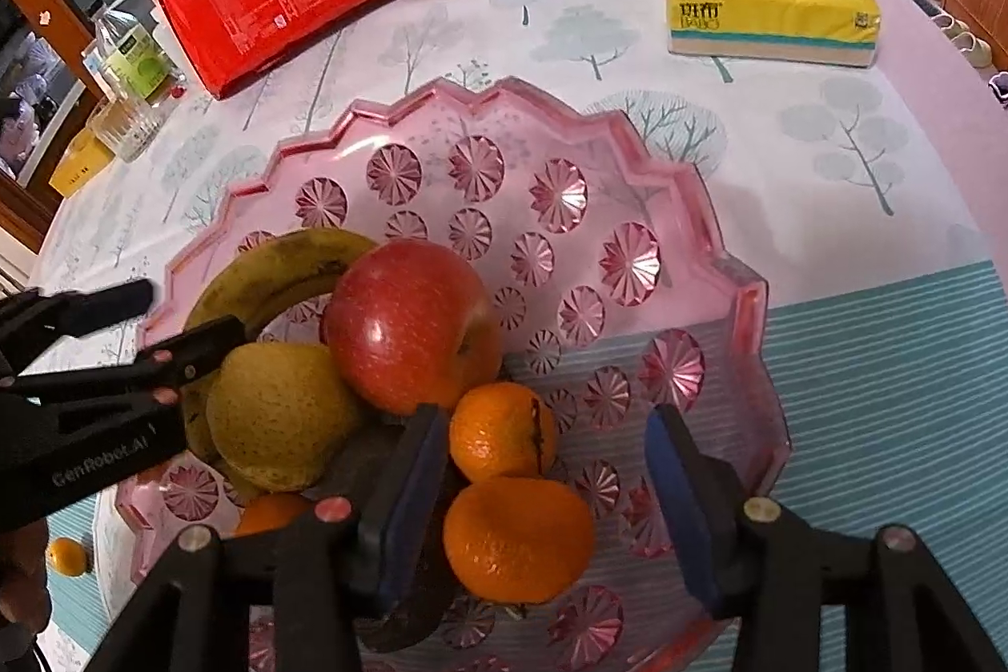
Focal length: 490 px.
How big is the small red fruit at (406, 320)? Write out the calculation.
Physical size ≈ 6.3 cm
Opposite edges: (369, 252), (454, 406)
Size in pixels = √((454 - 369)² + (406 - 252)²) = 176 px
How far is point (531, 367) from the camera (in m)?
0.20
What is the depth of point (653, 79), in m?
0.27
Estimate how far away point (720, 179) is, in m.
0.23
